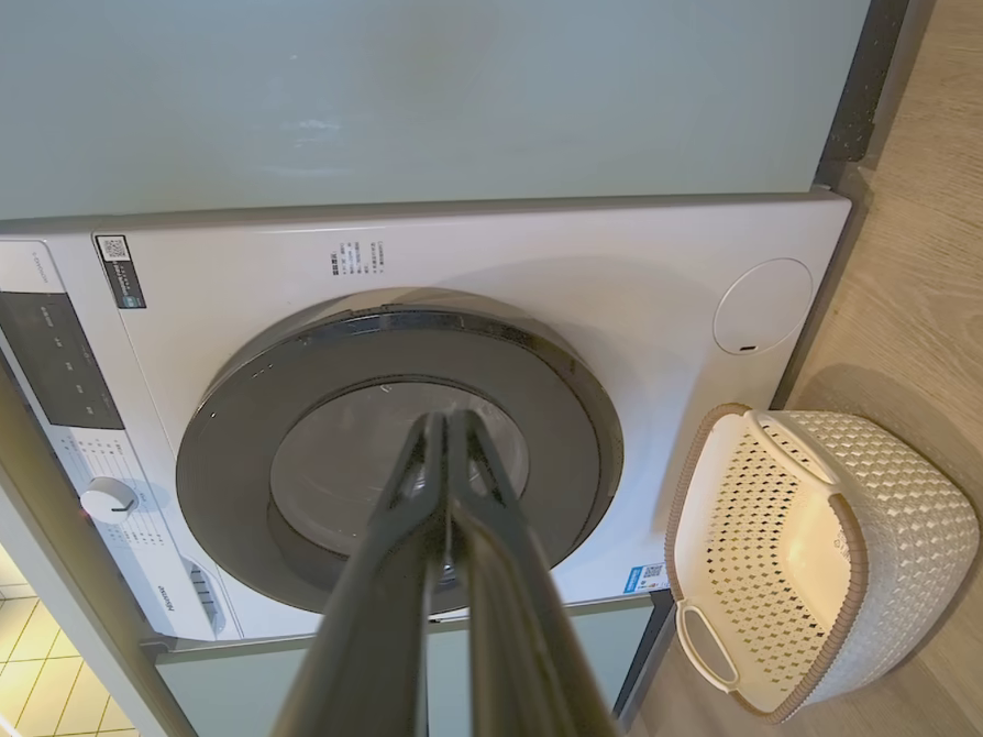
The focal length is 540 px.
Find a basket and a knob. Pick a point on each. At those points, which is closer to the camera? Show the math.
Basket: at (770, 585), depth ≈ 65.4 cm
Knob: at (110, 499), depth ≈ 57.8 cm
Depths: 57.8 < 65.4
Answer: knob
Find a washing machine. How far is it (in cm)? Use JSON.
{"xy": [238, 345], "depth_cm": 51.0}
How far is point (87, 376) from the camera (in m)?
0.501
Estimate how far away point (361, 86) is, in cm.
40.9
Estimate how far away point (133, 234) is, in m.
0.435
